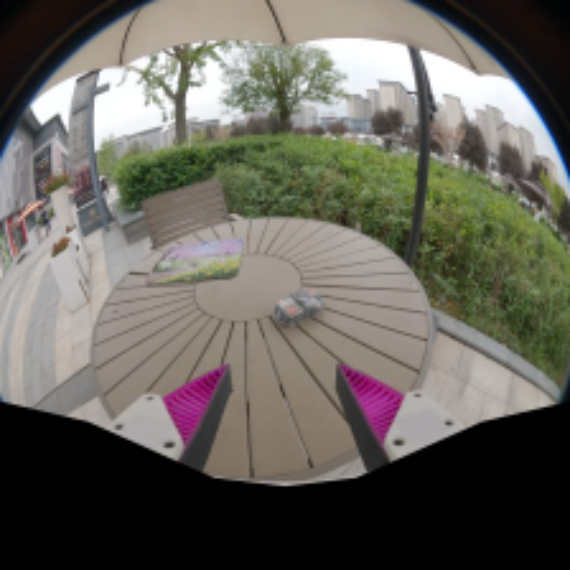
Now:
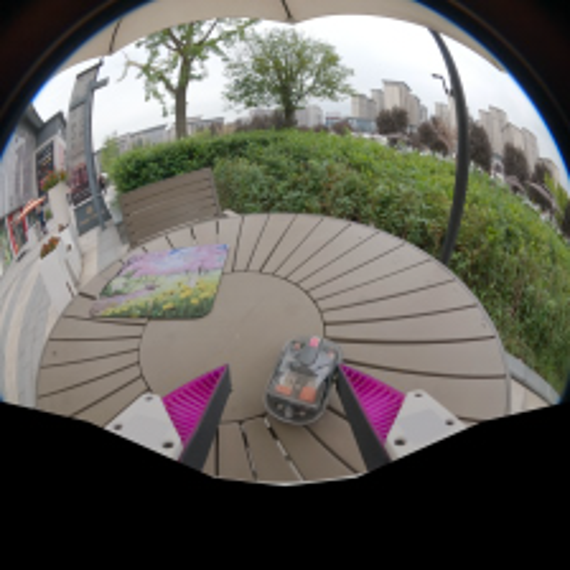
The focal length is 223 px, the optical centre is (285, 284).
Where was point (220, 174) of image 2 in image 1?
[220, 179]
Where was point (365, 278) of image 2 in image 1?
[329, 257]
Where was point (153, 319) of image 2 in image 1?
[201, 281]
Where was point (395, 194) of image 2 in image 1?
[379, 197]
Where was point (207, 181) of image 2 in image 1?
[216, 190]
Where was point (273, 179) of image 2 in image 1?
[270, 184]
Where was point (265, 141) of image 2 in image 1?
[262, 146]
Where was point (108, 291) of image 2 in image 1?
[159, 268]
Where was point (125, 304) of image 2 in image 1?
[177, 274]
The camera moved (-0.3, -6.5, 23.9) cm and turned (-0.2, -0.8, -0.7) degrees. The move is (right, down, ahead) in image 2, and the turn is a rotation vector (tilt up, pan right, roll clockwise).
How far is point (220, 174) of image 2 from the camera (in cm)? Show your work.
In image 1: (220, 179)
Lens distortion: too large to triangulate
Depth ≈ 258.8 cm
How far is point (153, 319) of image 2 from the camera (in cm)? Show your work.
In image 1: (201, 281)
Lens distortion: too large to triangulate
Depth ≈ 29.5 cm
